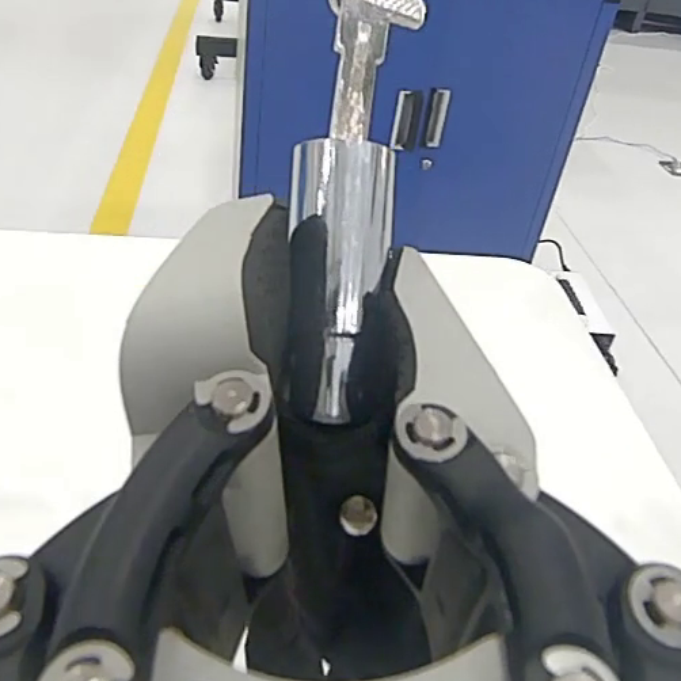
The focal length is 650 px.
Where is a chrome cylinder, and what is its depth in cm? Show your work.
Location: (346, 179)
Endpoints: (329, 422), (345, 140)
Apparent size = √((345 − 329)² + (422 − 140)²) = 282 px
Actual size ≈ 4.9 cm
Distance from the camera = focal length × actual size / apparent size = 650 × 4.9 / 282 = 11.3 cm
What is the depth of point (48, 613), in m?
0.07
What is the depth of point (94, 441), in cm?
42.5
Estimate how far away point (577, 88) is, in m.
1.17
